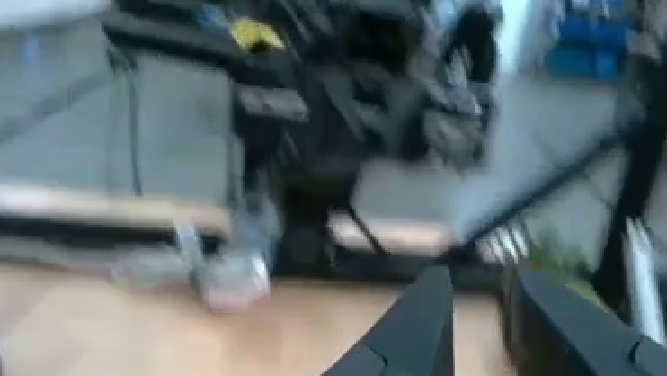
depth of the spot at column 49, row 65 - 493 centimeters
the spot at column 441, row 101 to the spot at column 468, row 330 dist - 27 centimeters
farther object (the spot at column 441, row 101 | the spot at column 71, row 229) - The spot at column 71, row 229
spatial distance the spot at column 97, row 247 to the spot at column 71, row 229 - 5 centimeters
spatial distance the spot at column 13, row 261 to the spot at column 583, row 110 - 539 centimeters
